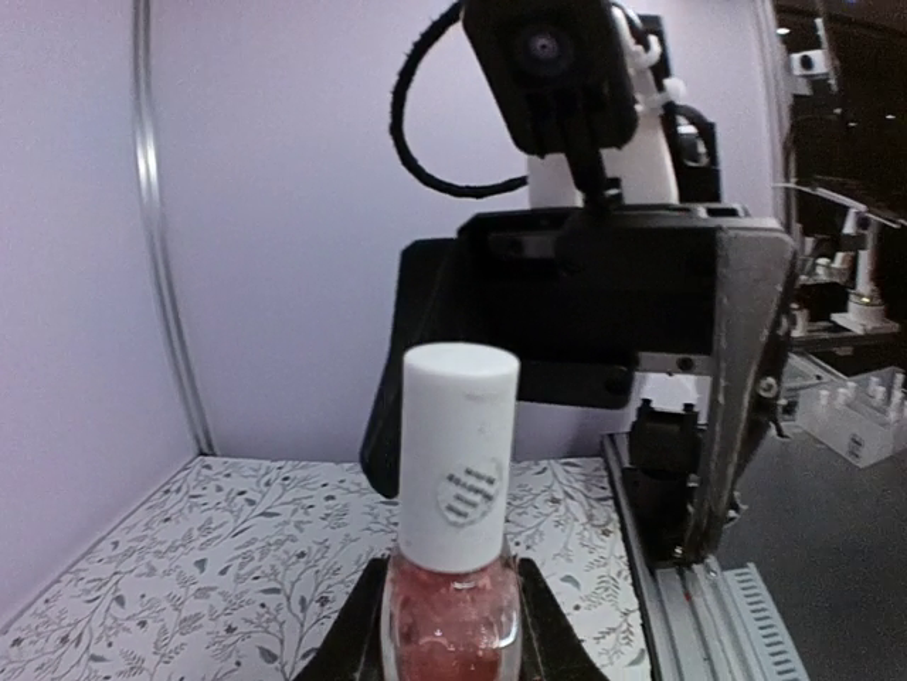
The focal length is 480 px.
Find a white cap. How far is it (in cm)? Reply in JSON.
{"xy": [458, 383], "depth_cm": 6.0}
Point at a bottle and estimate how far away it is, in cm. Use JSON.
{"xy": [451, 589], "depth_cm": 6.2}
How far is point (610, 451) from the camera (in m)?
0.684
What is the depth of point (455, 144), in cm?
64.2
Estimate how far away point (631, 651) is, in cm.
34.0
